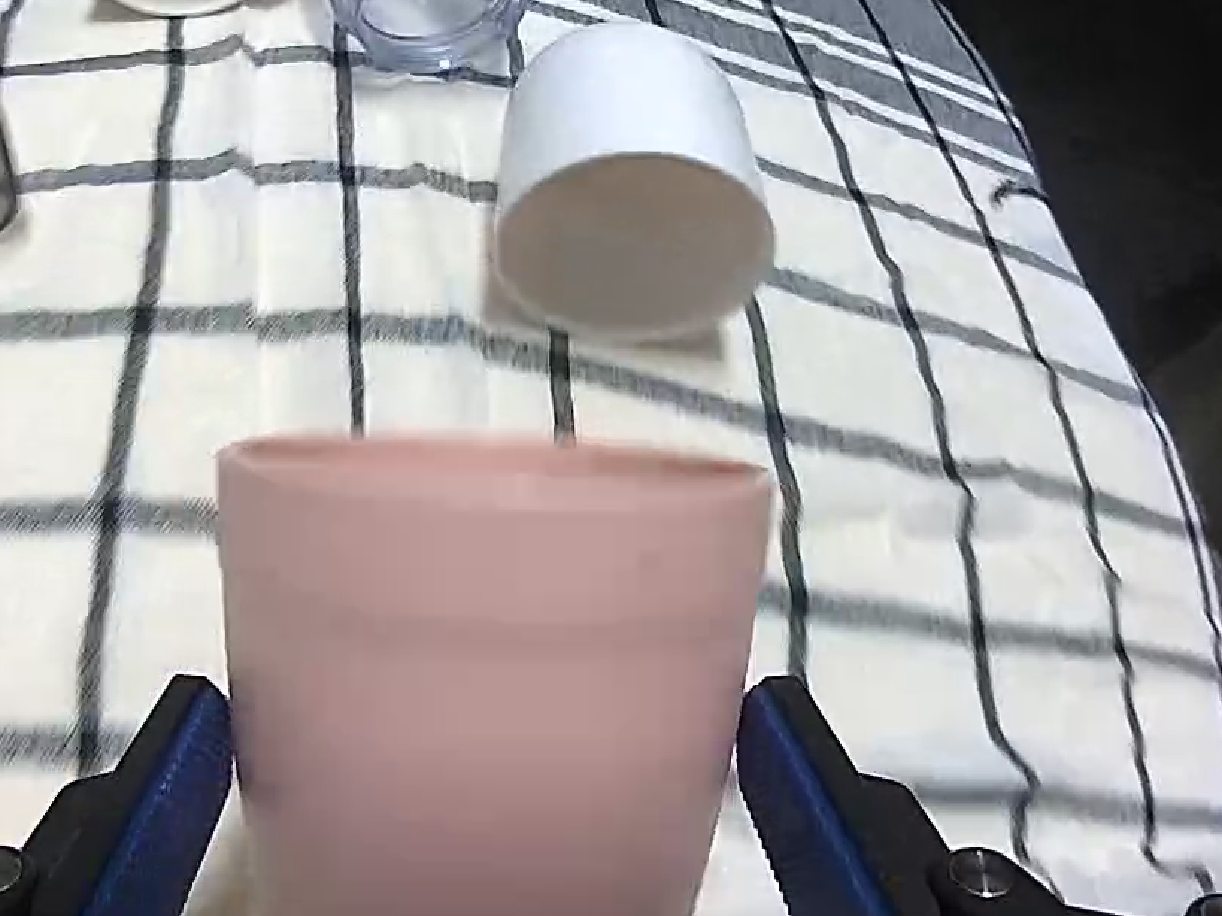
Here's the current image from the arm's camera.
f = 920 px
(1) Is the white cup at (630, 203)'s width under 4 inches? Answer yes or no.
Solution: Yes.
